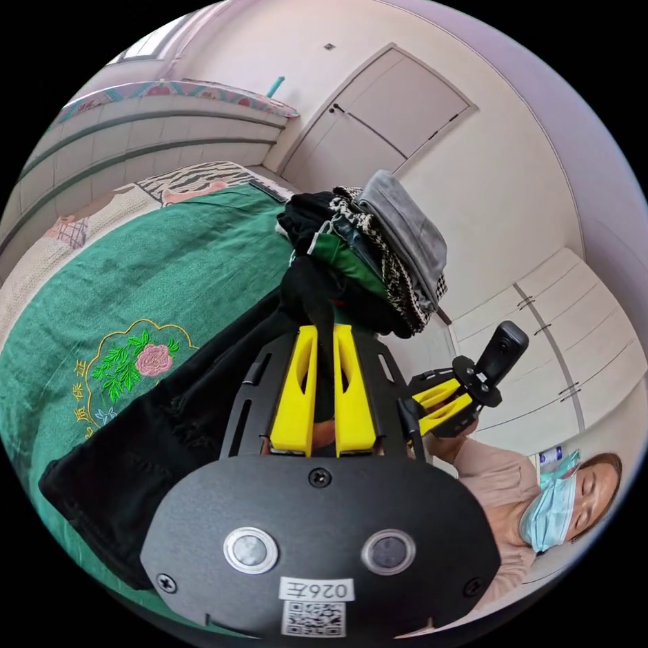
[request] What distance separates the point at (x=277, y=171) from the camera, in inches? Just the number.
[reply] 68.1
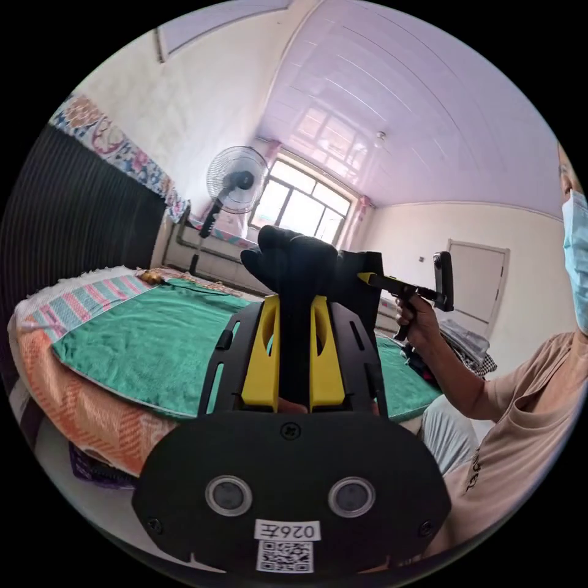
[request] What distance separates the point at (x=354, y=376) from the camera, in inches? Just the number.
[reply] 2.8
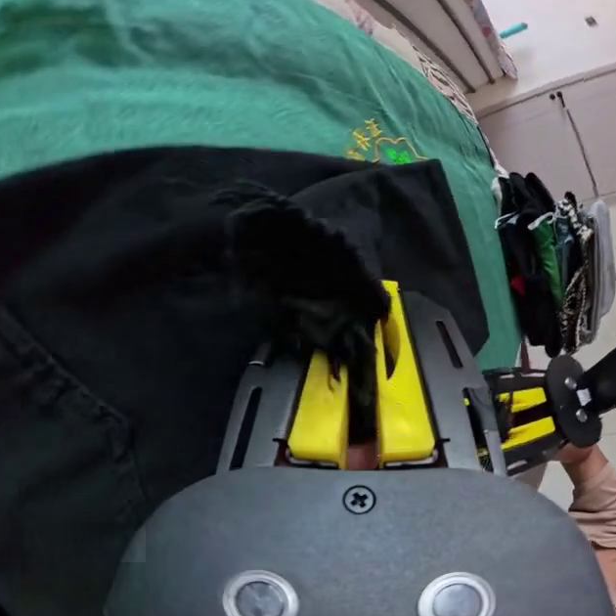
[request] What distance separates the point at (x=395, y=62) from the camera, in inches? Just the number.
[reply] 14.1
